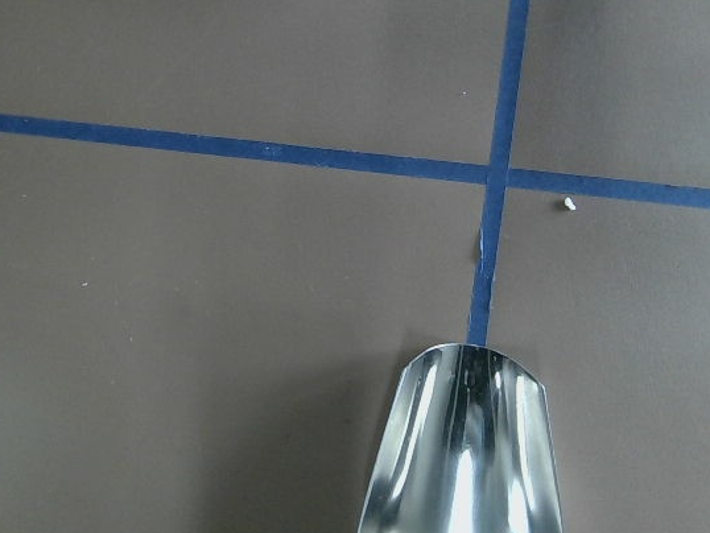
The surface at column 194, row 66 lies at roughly 0.335 meters from the camera.
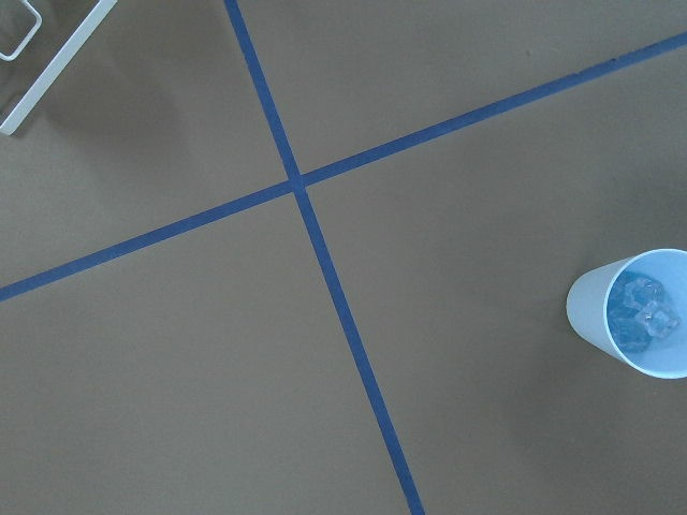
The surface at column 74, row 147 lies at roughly 0.399 meters from the camera.
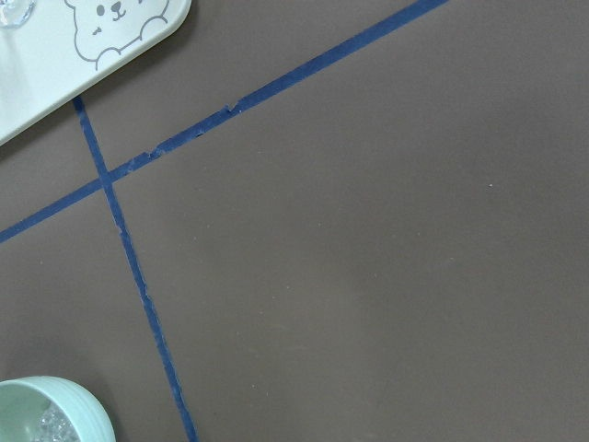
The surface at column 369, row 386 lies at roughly 0.300 meters from the camera.
